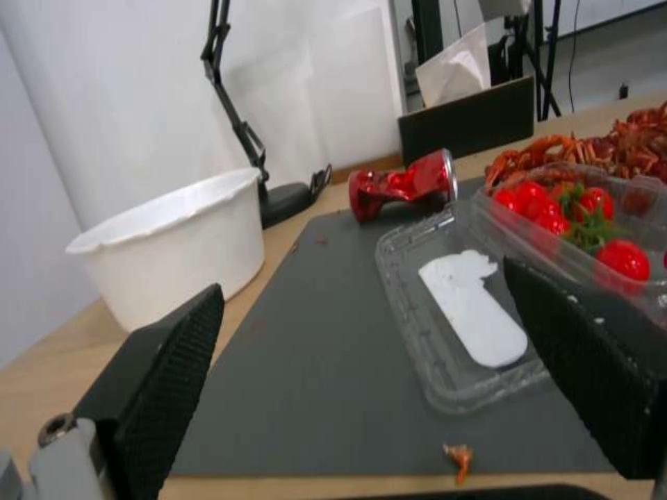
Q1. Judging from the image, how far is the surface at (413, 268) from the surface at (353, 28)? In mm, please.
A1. Estimated: 479 millimetres.

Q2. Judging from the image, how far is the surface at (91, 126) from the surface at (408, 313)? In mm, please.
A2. Estimated: 976 millimetres.

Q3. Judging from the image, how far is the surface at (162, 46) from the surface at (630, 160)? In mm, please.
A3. Estimated: 875 millimetres.

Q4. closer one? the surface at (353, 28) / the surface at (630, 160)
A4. The surface at (630, 160) is nearer.

